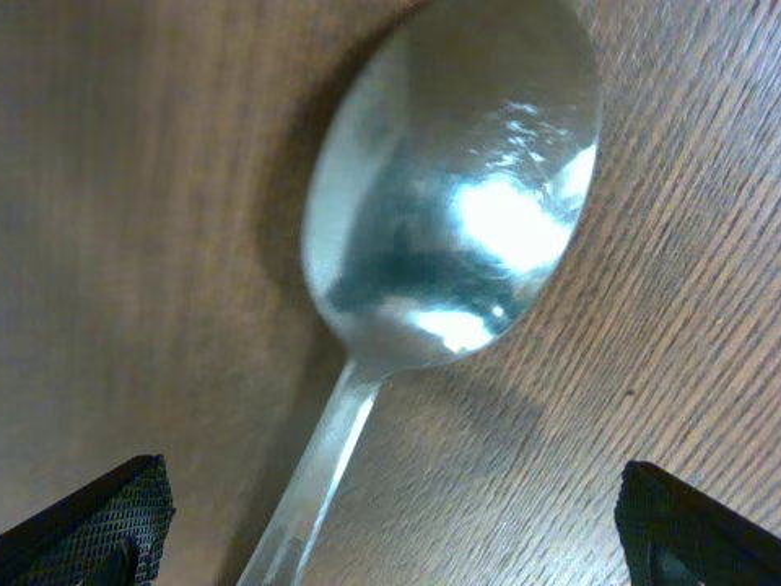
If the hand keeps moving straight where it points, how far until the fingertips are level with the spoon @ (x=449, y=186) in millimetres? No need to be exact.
10
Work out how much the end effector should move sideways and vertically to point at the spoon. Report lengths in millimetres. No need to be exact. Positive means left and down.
[-10, -52]
